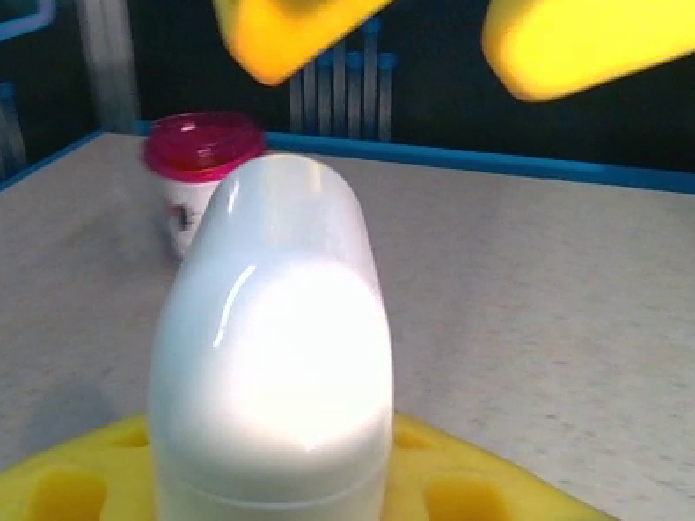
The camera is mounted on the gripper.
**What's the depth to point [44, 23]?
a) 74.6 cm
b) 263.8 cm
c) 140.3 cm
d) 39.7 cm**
a) 74.6 cm

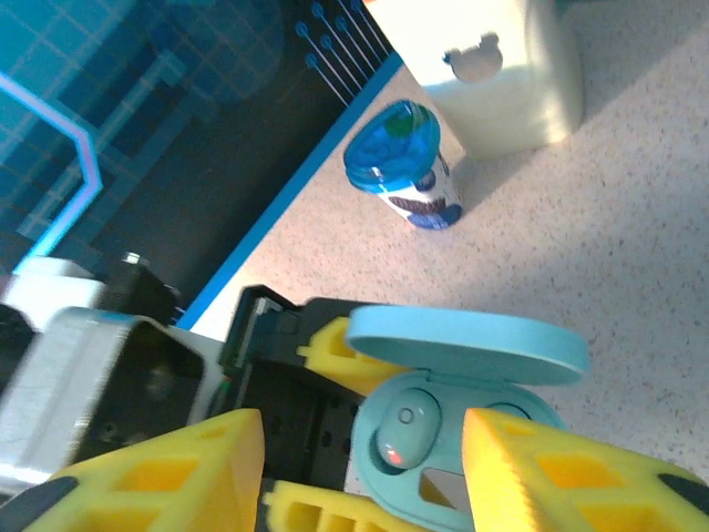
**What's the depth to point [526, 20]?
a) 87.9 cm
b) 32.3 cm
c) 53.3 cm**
b) 32.3 cm

